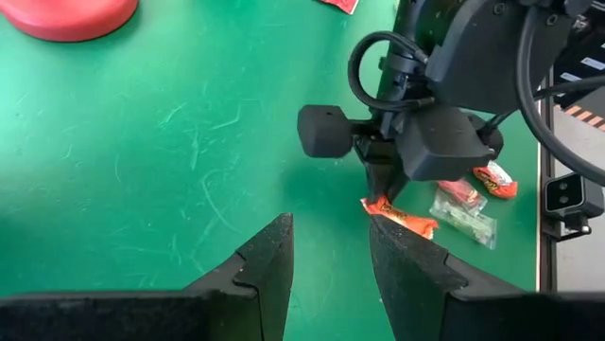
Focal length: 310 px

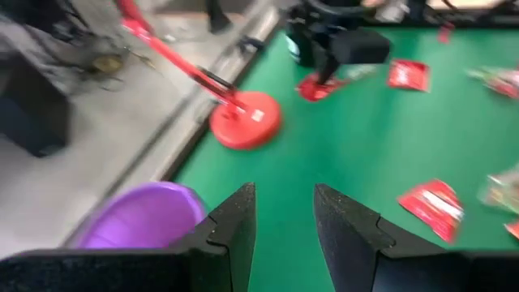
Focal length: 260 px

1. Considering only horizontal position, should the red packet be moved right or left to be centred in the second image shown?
left
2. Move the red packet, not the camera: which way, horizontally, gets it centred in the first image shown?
left
